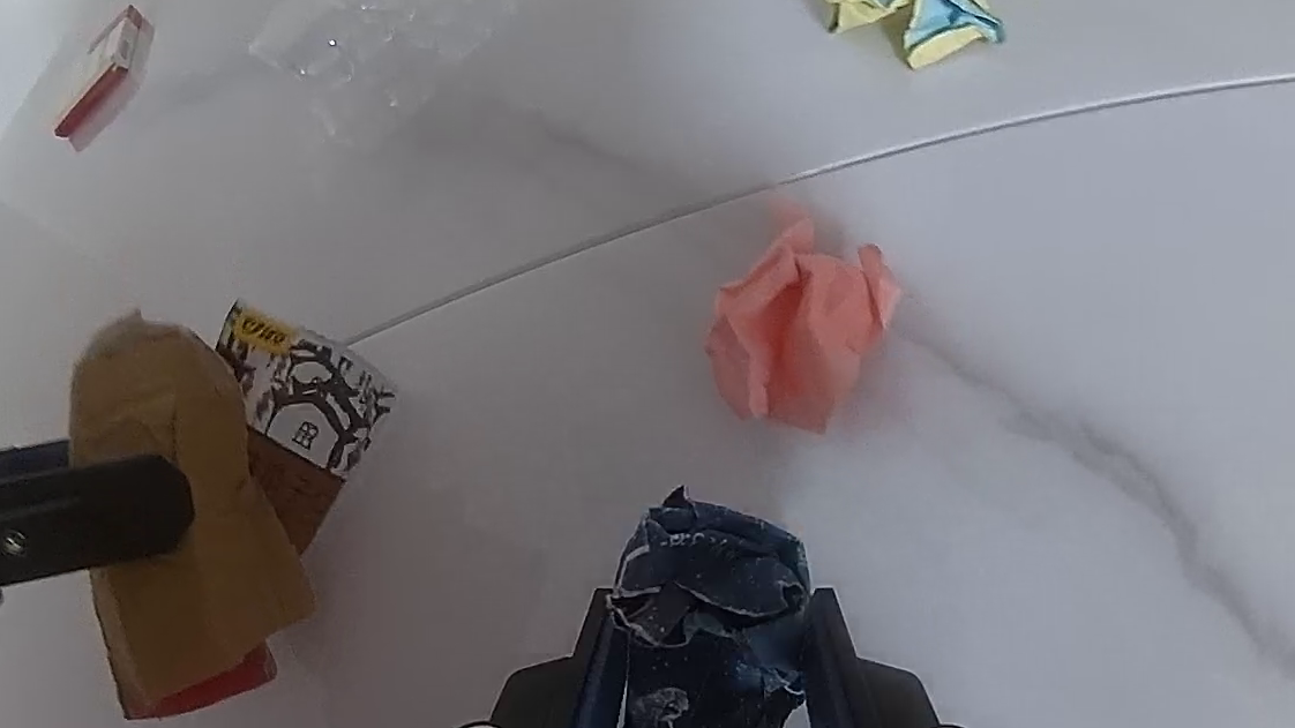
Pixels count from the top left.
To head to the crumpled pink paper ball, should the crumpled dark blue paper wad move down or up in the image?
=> Up
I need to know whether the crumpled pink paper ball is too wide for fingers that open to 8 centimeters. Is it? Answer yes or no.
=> No
